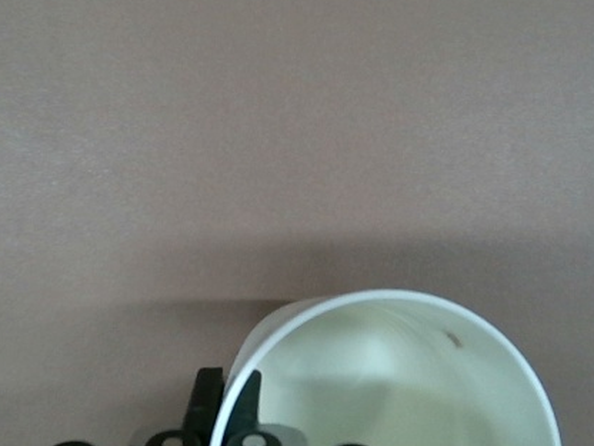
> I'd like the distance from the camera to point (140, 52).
7.7 inches or so.
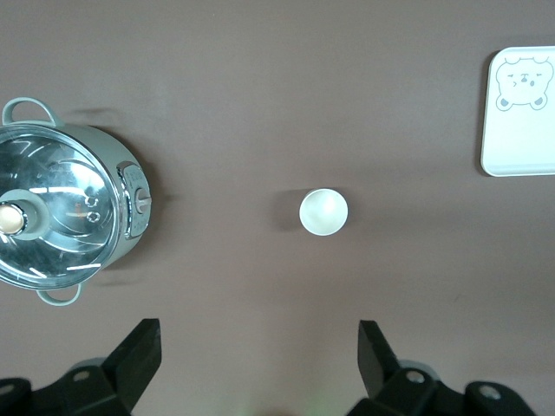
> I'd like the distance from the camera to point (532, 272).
26.1 inches or so.
